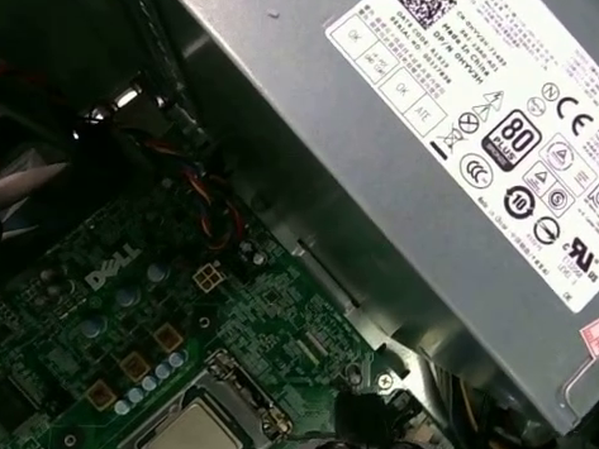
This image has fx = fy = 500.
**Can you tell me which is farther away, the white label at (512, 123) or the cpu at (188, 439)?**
cpu

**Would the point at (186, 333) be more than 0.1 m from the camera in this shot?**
Yes

